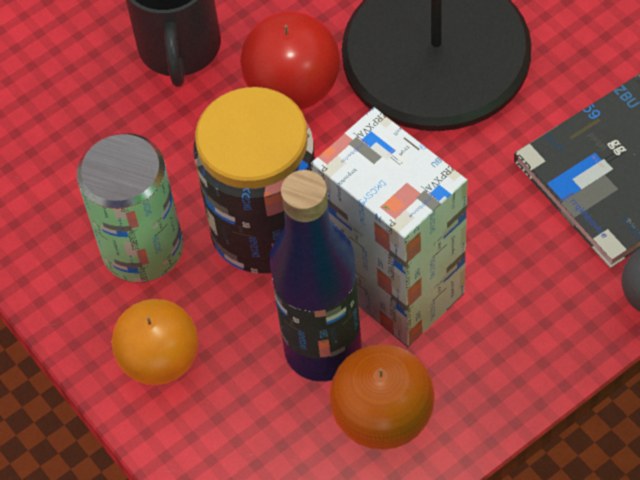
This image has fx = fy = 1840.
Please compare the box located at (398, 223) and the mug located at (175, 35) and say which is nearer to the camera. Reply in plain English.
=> The box is the nearer one.
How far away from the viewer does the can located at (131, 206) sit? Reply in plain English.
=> Its depth is about 1.35 m.
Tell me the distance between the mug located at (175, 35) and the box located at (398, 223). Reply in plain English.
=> roughly 0.31 m
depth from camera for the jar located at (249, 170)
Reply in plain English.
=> The camera is 1.33 m from the jar located at (249, 170).
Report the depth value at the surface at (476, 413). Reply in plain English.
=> I'd say 1.38 m.
